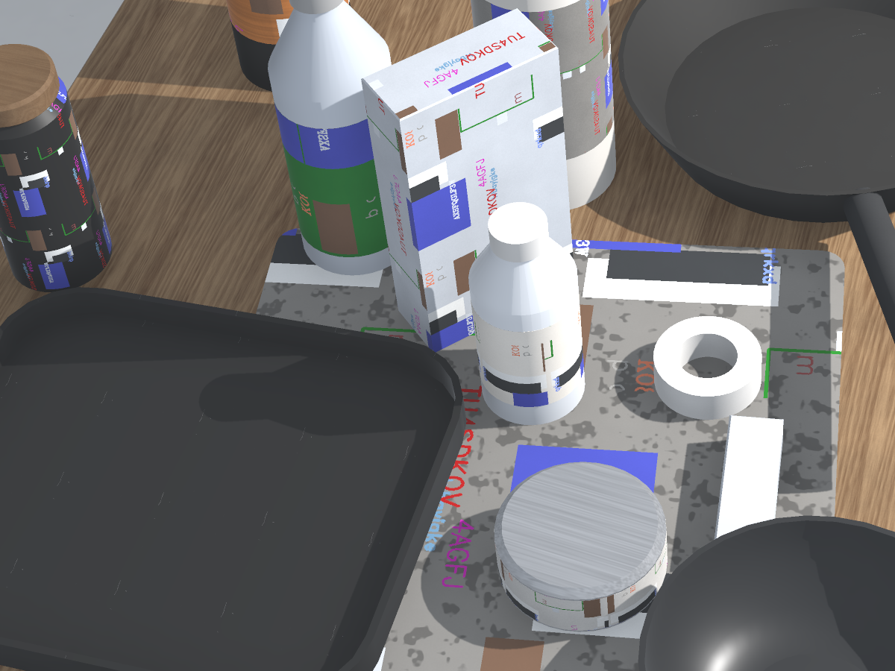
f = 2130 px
The camera sees the point at (x=617, y=88) at a depth of 132 cm.
From the viewpoint of this photo, the can located at (x=581, y=546) is 104 cm away.
Measured from the camera, the box located at (x=464, y=160) is 110 cm away.
From the viewpoint of this photo, the block located at (x=749, y=473) is 108 cm away.
The estimated depth of the point at (x=386, y=599) from the camera is 105 cm.
